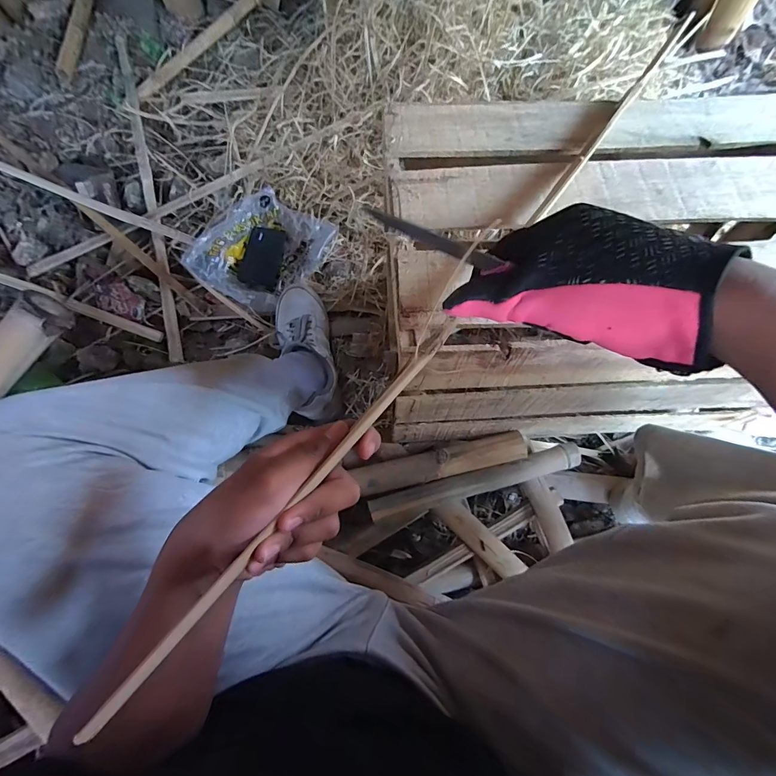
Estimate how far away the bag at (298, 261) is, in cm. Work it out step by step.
Opposite edges: (215, 221), (311, 277)
Real size ≈ 24.3 cm
Size in pixels = √((311 − 215)² + (277 − 221)²) = 111 px
Focal length ≈ 380 px
Distance = focal length × real size / size in pixels = 380 × 24.3 / 111 = 83.2 cm
